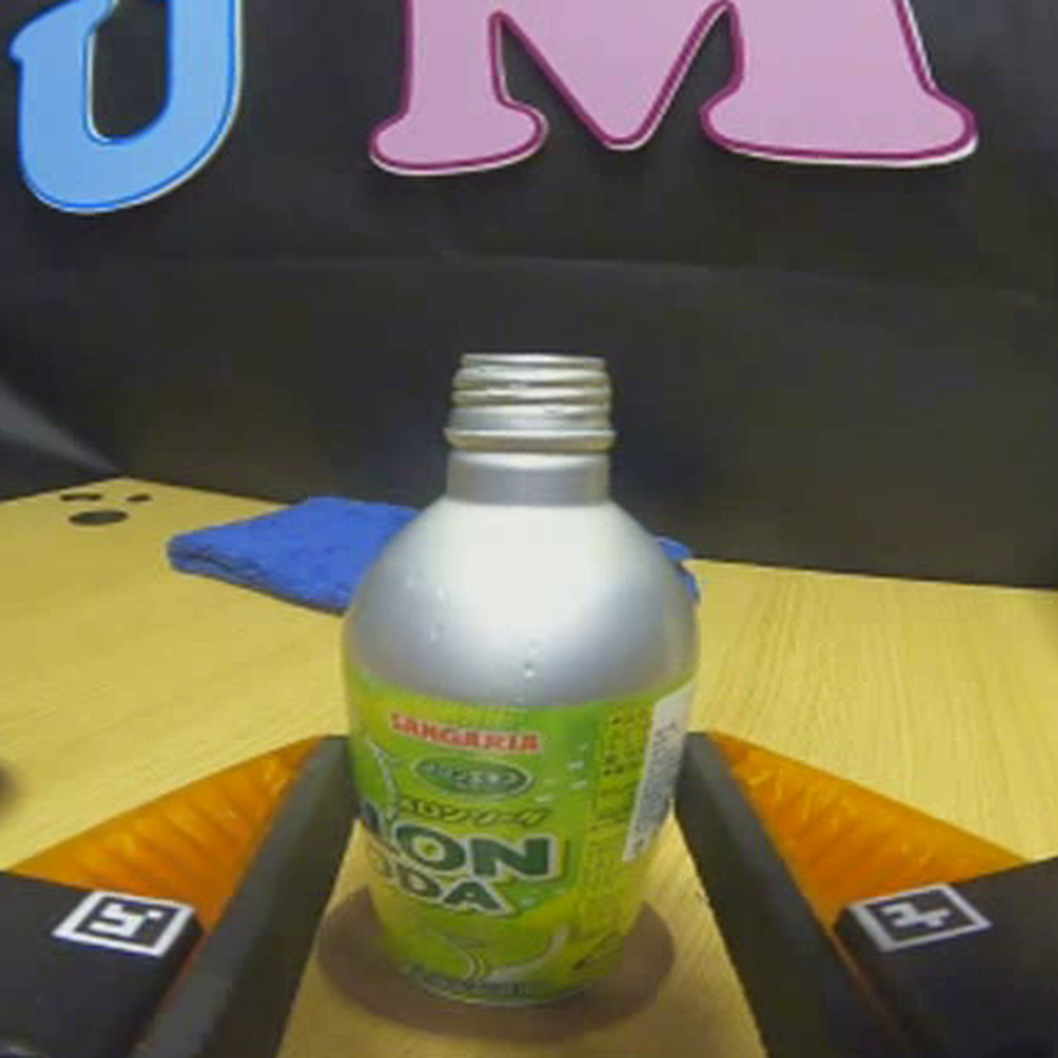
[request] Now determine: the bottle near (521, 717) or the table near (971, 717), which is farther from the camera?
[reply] The table sits farther back.
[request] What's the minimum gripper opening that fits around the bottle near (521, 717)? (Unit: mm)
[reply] Around 59 millimeters, I'd say.
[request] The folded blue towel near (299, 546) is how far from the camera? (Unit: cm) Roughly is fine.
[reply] 46 centimeters, roughly.
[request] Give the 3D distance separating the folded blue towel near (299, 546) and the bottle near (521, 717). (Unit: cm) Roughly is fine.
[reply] Best guess: 37 centimeters.
